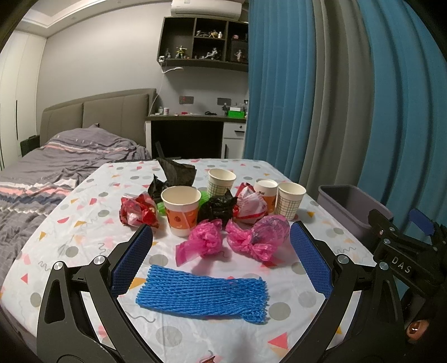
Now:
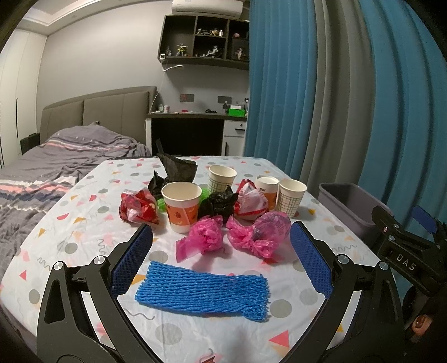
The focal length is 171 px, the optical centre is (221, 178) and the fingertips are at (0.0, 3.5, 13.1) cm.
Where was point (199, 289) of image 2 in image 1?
[199, 292]
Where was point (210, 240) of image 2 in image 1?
[209, 244]
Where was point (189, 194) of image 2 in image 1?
[188, 198]
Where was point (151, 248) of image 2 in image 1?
[151, 250]
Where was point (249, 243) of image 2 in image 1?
[248, 246]
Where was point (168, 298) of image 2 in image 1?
[169, 301]
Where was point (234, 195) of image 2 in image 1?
[234, 199]
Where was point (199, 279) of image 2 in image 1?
[199, 282]
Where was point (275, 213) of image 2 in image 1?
[274, 217]
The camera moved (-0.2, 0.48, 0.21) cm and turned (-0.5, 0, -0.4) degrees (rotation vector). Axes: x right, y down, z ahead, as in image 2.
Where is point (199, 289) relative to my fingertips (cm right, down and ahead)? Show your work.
Same point in image 1: (199, 292)
Lens distortion: too large to triangulate
Estimated depth ≈ 19.1 cm
Right of the camera ≈ -2.9 cm
Down from the camera ≈ 14.9 cm
Offset = (right, down, depth) - fingertips = (-2.9, 14.9, 19.1) - (0.0, 3.5, 13.1) = (-2.9, 11.4, 6.0) cm
Between the fingers? no
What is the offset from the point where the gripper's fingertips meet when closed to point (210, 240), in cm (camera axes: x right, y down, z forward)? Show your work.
Same point in image 1: (209, 244)
Lens distortion: small
With the camera's turn undone = (209, 244) rotated by (0.5, 0, 0.4) degrees = (209, 242)
Shift in y = 242 - 240 = 2 px, too small to triangulate
Estimated depth ≈ 26.3 cm
Right of the camera ≈ -1.8 cm
Down from the camera ≈ 10.0 cm
Offset = (right, down, depth) - fingertips = (-1.8, 10.0, 26.3) - (0.0, 3.5, 13.1) = (-1.8, 6.5, 13.2) cm
Between the fingers? no
